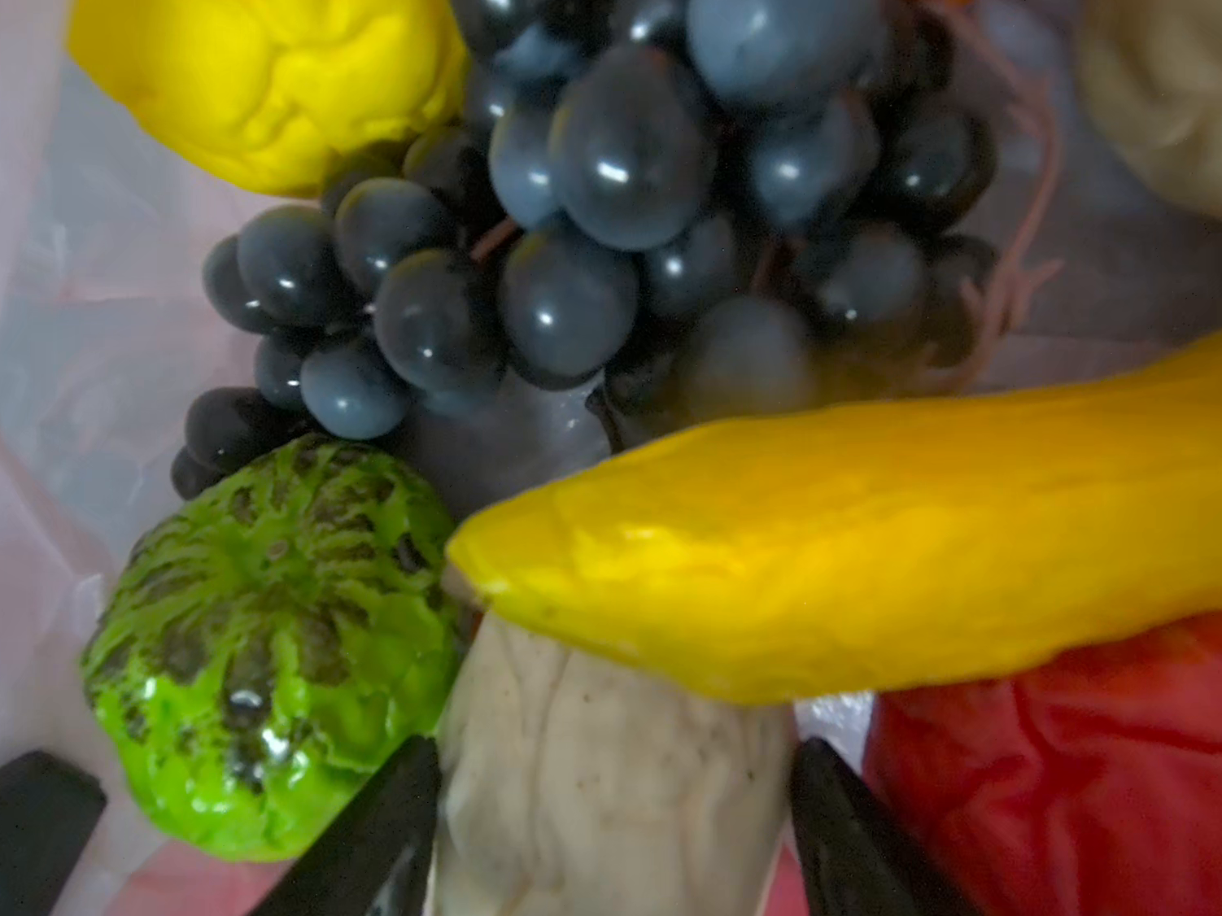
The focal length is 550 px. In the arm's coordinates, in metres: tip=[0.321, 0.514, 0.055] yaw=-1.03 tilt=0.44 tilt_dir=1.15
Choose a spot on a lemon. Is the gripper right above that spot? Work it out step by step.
Lemon: at (268, 64)
Spot straight below the gripper: (611, 762)
Offset right in the picture ≈ -0.055 m
Offset up in the picture ≈ 0.109 m
Picture right, in the arm's axes = (cos(yaw), sin(yaw)) = (cos(-1.03), sin(-1.03)) = (0.515, -0.857)
Picture up, in the arm's axes = (-sin(yaw), cos(yaw)) = (0.857, 0.515)
Move = offset right · picture right + offset up · picture up = -0.055 · (0.515, -0.857) + 0.109 · (0.857, 0.515) = (0.065, 0.103) m
Target = tip + move = (0.321, 0.514) + (0.065, 0.103) = (0.386, 0.617) m
Length of the move = √(0.065² + 0.103²) = 0.122 m
Lined up (within 0.02 m)? 0.122 ≥ 0.02, so no
